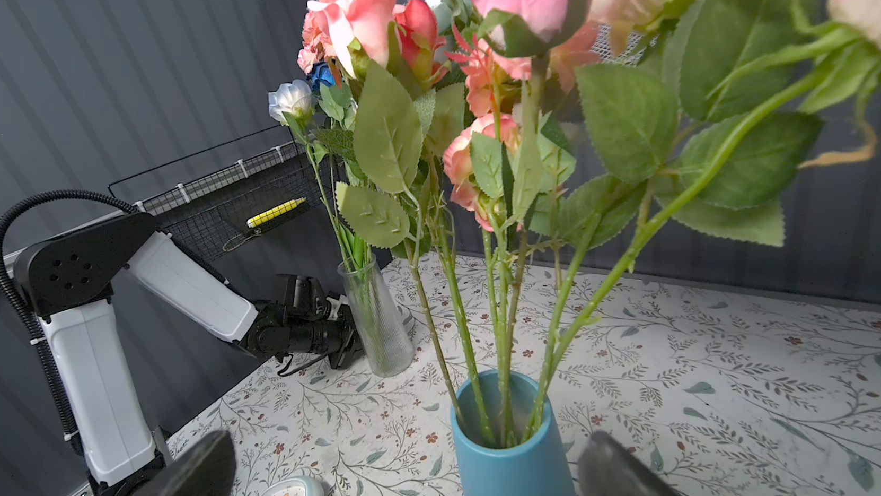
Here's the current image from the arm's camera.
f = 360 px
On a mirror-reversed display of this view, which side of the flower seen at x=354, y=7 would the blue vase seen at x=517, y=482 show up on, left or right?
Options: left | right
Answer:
left
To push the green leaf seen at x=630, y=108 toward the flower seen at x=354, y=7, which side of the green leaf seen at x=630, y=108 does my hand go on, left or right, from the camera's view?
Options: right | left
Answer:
right
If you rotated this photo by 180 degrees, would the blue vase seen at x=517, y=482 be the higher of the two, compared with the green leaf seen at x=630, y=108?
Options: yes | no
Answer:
yes
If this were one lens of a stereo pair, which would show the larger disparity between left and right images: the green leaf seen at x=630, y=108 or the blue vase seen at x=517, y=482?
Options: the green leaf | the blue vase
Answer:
the green leaf
